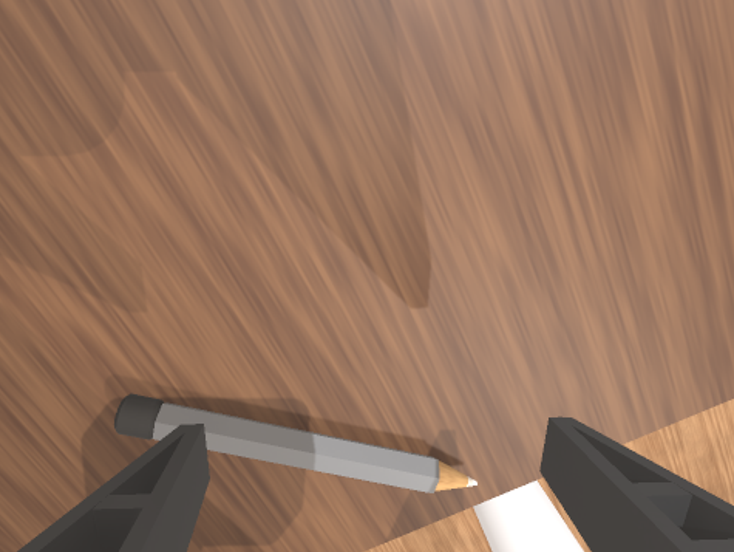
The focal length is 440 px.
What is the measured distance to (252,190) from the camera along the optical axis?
0.336ft

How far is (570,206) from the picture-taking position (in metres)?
0.112

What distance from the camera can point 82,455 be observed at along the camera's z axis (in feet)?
0.381

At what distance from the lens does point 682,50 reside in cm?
10.5

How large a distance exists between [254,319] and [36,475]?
0.081 meters

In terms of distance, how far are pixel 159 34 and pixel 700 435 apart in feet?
3.778

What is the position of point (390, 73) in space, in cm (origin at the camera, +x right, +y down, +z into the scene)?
(0.5, -4.4, 9.9)

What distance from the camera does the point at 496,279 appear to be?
115 millimetres

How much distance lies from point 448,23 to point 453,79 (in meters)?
0.011

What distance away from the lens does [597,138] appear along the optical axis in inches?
4.25

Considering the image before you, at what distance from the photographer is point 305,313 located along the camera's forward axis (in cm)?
11.2

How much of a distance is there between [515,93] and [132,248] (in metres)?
0.096

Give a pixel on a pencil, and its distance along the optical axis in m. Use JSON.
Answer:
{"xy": [289, 446], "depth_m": 0.111}

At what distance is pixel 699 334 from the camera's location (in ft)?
0.411

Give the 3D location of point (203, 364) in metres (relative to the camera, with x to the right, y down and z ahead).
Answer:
(-0.044, 0.024, 0.113)
